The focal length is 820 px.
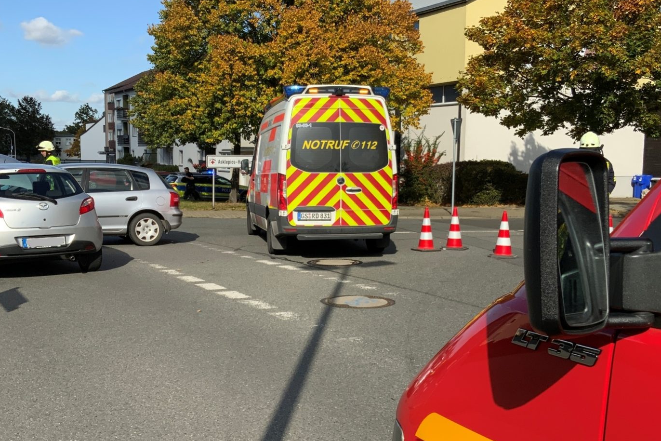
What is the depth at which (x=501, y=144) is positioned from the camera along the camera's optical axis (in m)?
34.3

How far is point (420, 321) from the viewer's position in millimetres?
8171

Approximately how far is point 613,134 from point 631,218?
36913mm

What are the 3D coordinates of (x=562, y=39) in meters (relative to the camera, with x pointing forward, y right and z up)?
(24.76, 6.94, 5.41)

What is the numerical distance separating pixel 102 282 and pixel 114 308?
2.21m

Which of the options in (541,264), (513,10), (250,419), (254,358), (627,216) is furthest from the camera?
(513,10)

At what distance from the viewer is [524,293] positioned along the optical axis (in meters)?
2.06

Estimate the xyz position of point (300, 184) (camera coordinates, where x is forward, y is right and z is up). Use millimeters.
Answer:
(13504, -495, 591)

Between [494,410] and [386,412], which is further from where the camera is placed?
[386,412]

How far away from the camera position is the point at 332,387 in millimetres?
5810

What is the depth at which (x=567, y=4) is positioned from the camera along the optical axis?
988 inches

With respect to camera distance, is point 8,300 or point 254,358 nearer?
point 254,358

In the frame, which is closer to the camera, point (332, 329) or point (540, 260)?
point (540, 260)

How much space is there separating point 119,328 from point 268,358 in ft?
6.49

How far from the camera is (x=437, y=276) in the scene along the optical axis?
1153cm

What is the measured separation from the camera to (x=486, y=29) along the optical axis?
26333 mm

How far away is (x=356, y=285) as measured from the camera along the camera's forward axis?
1077cm

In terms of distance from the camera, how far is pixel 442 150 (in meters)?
34.8

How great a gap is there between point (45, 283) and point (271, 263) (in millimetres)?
3641

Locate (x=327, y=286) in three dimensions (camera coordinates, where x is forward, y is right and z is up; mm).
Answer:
(10732, -35, -856)

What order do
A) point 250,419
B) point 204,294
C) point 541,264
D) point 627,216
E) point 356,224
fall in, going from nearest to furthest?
point 541,264 → point 627,216 → point 250,419 → point 204,294 → point 356,224

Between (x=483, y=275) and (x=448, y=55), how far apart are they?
24.9 m

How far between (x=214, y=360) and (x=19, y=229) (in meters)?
5.53
